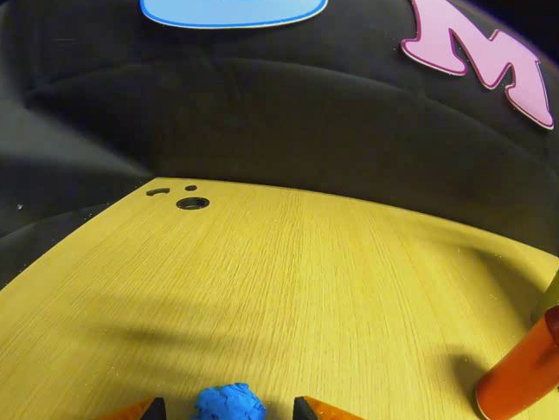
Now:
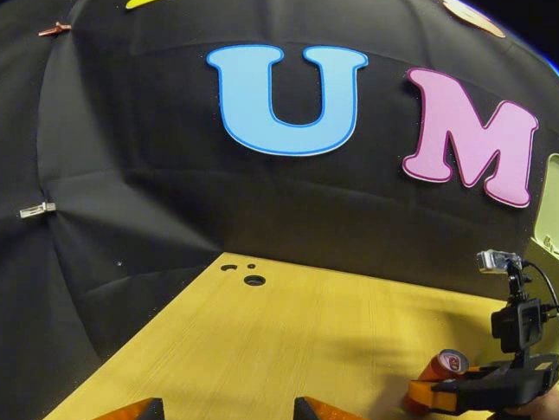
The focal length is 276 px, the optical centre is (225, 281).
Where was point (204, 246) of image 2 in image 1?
[128, 170]
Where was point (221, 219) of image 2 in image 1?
[149, 133]
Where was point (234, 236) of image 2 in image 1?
[169, 154]
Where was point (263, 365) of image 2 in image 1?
[197, 349]
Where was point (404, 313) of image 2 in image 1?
[423, 246]
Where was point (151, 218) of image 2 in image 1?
[55, 142]
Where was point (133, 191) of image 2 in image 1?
[34, 114]
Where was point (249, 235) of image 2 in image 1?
[189, 151]
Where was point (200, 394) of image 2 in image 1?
[65, 417]
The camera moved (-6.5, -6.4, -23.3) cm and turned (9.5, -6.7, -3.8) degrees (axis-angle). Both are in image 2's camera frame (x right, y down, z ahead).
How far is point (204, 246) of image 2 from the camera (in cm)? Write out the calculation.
Same point in image 1: (128, 170)
Lens distortion: too large to triangulate
Estimated depth ≈ 77.0 cm
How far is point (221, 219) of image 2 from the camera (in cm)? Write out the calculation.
Same point in image 1: (149, 133)
Lens distortion: too large to triangulate
Estimated depth ≈ 70.0 cm
